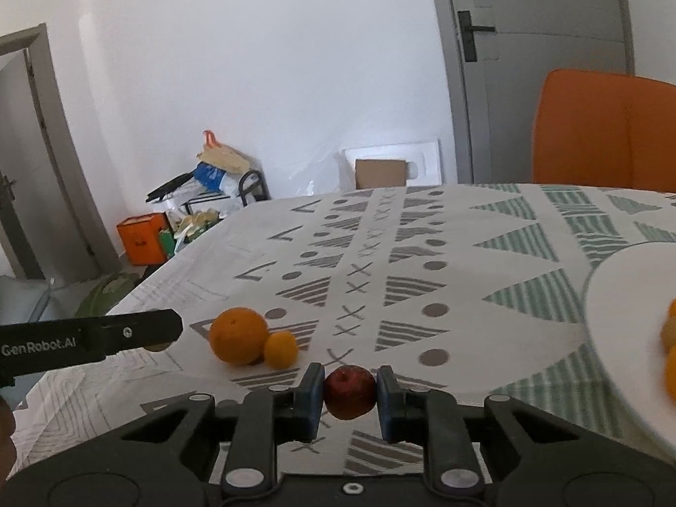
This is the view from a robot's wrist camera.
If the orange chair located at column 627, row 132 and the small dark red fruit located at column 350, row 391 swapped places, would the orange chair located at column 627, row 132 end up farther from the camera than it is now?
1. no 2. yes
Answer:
1
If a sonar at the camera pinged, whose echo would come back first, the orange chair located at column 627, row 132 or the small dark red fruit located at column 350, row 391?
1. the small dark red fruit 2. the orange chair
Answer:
1
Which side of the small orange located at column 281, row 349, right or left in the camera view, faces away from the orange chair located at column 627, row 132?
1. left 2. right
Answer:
1
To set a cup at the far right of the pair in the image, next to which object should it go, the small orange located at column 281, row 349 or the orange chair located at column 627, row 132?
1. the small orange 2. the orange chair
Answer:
2
